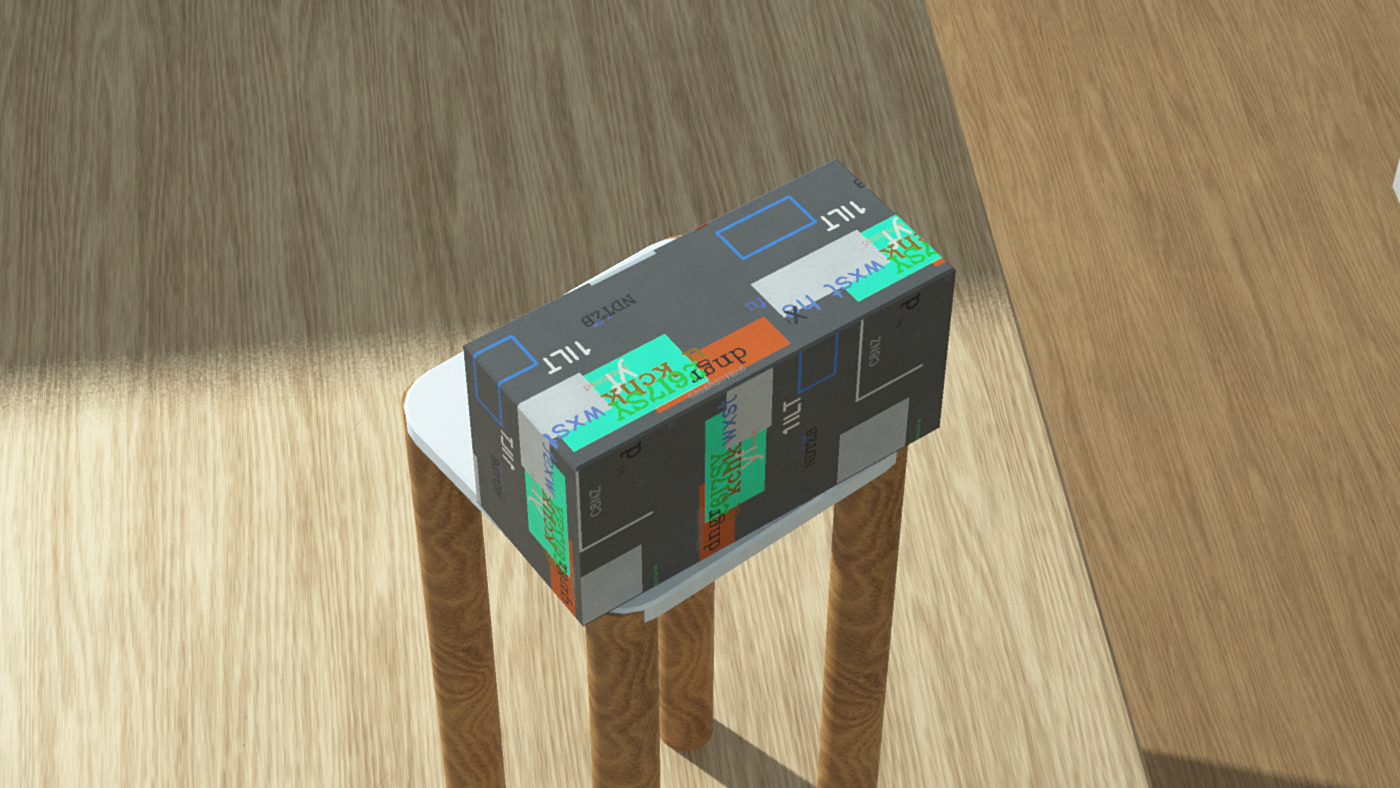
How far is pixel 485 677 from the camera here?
913 millimetres

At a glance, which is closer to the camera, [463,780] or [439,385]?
[439,385]

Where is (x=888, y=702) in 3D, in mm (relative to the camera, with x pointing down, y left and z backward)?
(118, -72, -1058)

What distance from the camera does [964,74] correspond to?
2.596 m

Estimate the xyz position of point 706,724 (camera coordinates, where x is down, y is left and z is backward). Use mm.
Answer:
(124, -2, -1036)

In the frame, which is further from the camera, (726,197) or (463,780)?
(726,197)

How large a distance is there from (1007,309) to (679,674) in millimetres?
273

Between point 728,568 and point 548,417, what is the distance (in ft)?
0.288

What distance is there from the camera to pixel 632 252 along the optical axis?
3.995 ft

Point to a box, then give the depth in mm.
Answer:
[708,387], 732 mm

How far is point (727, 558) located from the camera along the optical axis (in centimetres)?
78.1

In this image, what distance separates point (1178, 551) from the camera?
87.34 inches

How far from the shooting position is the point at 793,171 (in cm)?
125.2

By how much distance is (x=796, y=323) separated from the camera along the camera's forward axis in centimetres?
74.8

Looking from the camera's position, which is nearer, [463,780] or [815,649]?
[463,780]

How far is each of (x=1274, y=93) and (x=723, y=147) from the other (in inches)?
56.22

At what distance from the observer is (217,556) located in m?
1.104

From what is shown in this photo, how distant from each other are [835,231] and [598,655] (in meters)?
0.137
